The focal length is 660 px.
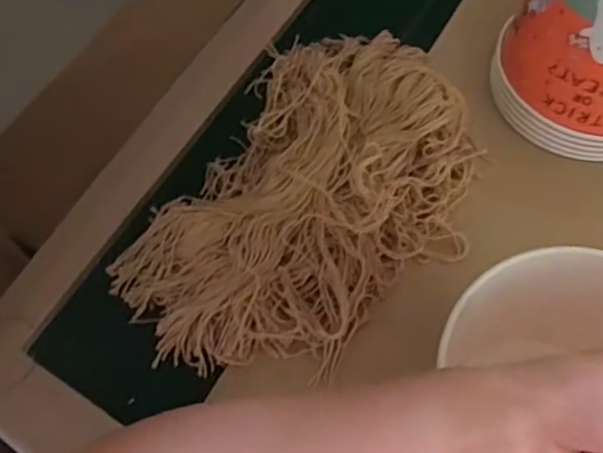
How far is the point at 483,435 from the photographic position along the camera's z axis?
1.018 ft

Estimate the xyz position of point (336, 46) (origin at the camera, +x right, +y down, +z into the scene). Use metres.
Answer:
(0.033, -0.169, 0.595)

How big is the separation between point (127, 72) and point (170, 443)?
2.939 feet

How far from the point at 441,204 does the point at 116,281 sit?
266 mm

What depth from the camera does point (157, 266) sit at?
512 mm

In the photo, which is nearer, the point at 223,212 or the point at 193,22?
the point at 223,212

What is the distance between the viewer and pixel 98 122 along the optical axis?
109.5 centimetres

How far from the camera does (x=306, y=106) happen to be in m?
0.528

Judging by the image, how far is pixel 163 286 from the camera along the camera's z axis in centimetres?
51.3

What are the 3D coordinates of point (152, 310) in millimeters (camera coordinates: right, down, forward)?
(-115, 62, 524)

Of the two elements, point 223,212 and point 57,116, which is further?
point 57,116

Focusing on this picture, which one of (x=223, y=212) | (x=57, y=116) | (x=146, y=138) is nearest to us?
(x=223, y=212)

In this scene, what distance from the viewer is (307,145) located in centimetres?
50.9

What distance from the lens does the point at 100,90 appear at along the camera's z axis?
1.078 m

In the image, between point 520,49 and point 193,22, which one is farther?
point 193,22

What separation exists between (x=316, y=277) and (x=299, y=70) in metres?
0.181

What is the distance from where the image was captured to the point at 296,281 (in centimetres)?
50.1

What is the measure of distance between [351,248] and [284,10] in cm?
27.4

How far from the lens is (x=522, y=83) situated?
1.751 feet

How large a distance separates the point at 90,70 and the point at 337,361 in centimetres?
74.8

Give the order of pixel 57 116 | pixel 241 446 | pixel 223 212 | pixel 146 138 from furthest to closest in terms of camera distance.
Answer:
pixel 57 116 > pixel 146 138 > pixel 223 212 > pixel 241 446

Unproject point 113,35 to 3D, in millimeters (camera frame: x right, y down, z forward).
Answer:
(-310, -316, 1064)

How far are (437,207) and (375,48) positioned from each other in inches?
5.86
